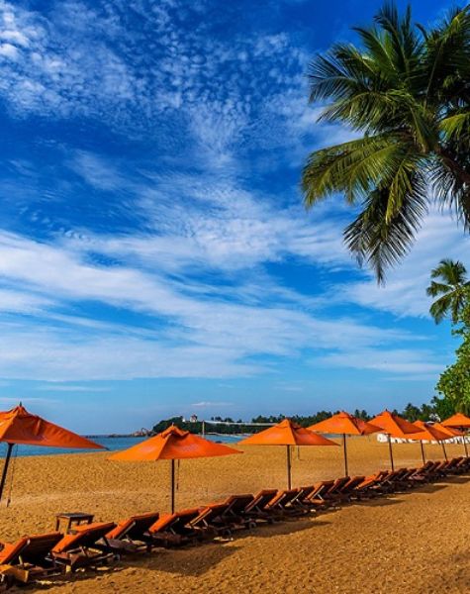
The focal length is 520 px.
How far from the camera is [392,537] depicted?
852cm

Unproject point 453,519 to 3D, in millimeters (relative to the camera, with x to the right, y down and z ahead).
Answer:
(4147, 4212, 9922)

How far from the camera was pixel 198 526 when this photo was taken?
28.6ft

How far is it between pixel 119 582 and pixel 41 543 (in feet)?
3.58

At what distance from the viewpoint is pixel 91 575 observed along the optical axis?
6703 millimetres

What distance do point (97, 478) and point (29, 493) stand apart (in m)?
3.71

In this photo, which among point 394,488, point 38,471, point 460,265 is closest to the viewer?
point 394,488

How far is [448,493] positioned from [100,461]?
17.1 m

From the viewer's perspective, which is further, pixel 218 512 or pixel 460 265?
pixel 460 265

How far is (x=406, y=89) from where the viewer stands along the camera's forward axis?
8.94m

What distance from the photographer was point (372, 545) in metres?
7.93

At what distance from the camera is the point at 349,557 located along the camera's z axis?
7.26 metres

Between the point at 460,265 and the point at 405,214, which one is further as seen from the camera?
the point at 460,265

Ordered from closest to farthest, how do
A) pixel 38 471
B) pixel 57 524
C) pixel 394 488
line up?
pixel 57 524 → pixel 394 488 → pixel 38 471

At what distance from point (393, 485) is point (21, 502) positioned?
9.59 m

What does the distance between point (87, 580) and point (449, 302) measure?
25.6 m

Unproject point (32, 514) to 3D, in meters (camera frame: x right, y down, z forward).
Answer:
(-4.42, 4.73, 11.40)

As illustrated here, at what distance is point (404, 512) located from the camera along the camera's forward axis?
10.8 meters

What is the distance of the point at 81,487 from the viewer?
16.3 metres

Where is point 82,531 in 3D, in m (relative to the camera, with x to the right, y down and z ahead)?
(-2.01, 3.09, 6.90)

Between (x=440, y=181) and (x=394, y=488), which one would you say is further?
(x=394, y=488)

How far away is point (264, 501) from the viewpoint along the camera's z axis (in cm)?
990

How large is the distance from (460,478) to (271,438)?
8.60 meters
